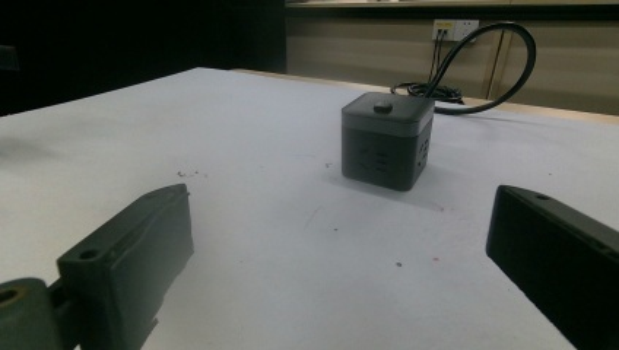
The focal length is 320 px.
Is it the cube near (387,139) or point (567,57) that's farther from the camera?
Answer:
In terms of distance to the camera, between the cube near (387,139) and point (567,57) the larger belongs to point (567,57).
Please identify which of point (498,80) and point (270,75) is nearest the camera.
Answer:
Of point (498,80) and point (270,75), nearest the camera position is point (270,75).
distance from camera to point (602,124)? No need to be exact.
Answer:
The camera is separated from point (602,124) by 0.33 m.
